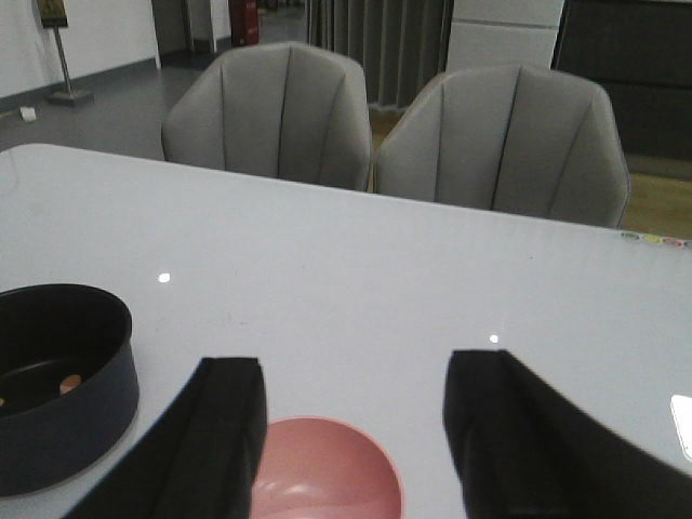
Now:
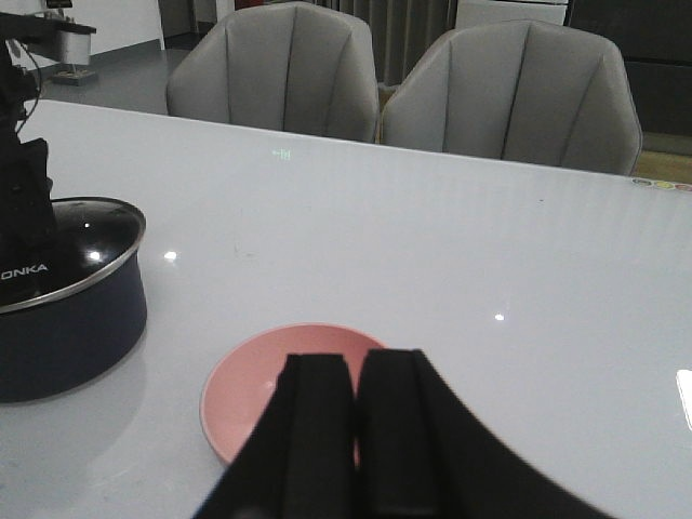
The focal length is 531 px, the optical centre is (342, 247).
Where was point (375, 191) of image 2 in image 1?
[368, 248]
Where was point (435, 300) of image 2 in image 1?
[426, 375]
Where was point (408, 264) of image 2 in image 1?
[399, 333]
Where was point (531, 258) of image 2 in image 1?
[521, 326]
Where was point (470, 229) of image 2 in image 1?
[462, 292]
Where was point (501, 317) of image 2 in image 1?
hidden
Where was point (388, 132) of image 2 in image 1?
[381, 175]
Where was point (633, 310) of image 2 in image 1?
[621, 385]
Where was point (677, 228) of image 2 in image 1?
[665, 289]
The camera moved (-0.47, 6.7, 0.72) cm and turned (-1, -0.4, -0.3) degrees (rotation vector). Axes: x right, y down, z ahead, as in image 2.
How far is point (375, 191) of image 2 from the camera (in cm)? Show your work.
In image 1: (368, 248)
Lens distortion: small
Without the rotation = (368, 248) rotated by (1, 0.4, 0.3) degrees = (372, 239)
Disparity in y = 239 - 191 = 48 px
Pixels from centre = 239 - 247 = -8 px
Depth = (focal length × move down - pixels from centre × move ahead) / disparity = (531 × 6.7 - (-8) × 0.72) / 48 = (3557.7 - (-5.76)) / 48 = 3563.46 / 48 = 74.2 cm
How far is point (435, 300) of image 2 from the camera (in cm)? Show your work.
In image 1: (426, 375)
Lens distortion: small
Without the rotation = (426, 375) rotated by (1, 0.4, 0.3) degrees = (429, 366)
Disparity in y = 366 - 300 = 66 px
Pixels from centre = 366 - 247 = 119 px
Depth = (focal length × move down - pixels from centre × move ahead) / disparity = (531 × 6.7 - 119 × 0.72) / 66 = (3557.7 - 85.68) / 66 = 3472.02 / 66 = 52.6 cm
